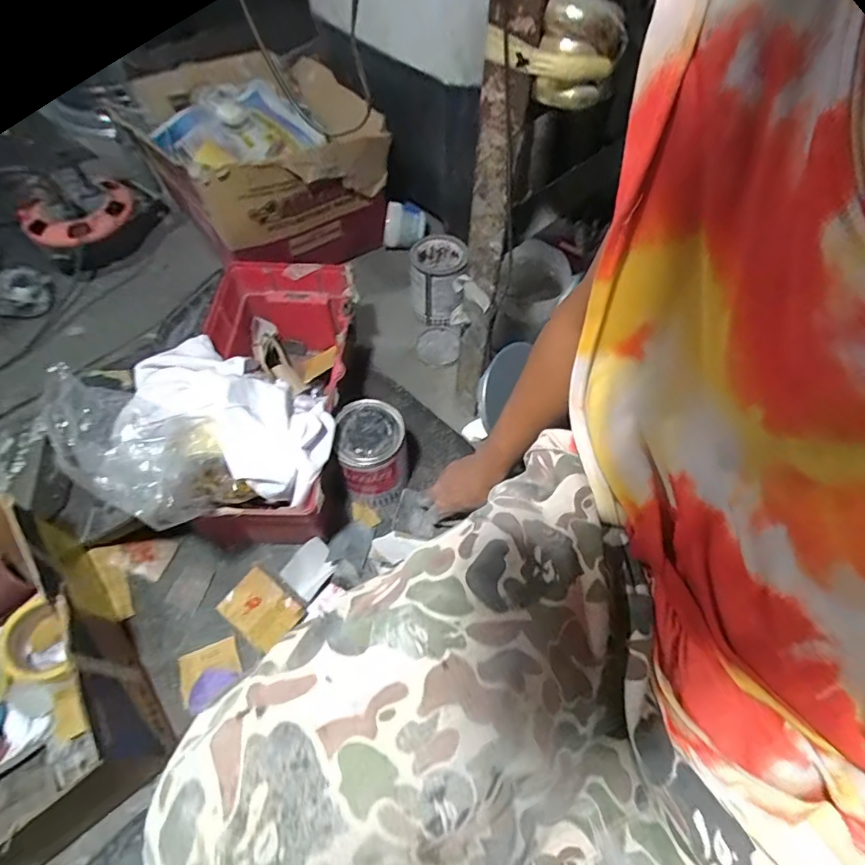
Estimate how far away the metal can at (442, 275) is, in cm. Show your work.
Opposite edges: (438, 234), (438, 325)
Actual size ≈ 16.7 cm
Apparent size = 325 - 234 = 91 px
Focal length ≈ 500 px
Distance from the camera = focal length · actual size / apparent size = 500 · 16.7 / 91 = 91.8 cm
